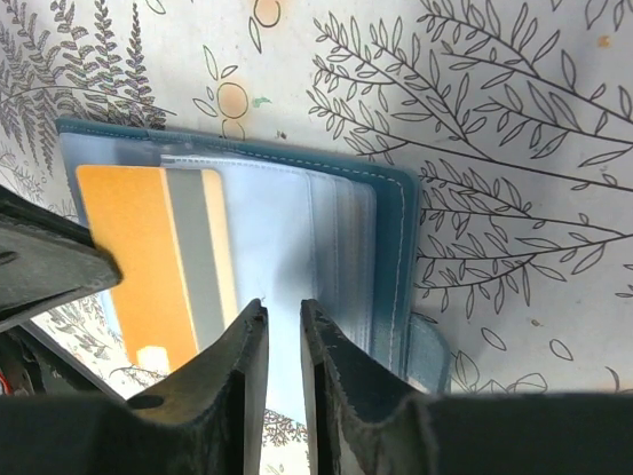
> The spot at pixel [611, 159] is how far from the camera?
The depth is 9.8 cm.
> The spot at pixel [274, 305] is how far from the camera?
The depth is 15.8 cm.
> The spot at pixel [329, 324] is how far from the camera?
The depth is 12.0 cm.
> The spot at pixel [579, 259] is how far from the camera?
The depth is 10.8 cm.
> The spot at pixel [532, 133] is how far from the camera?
The depth is 10.5 cm.
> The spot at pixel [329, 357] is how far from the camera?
The depth is 9.6 cm.
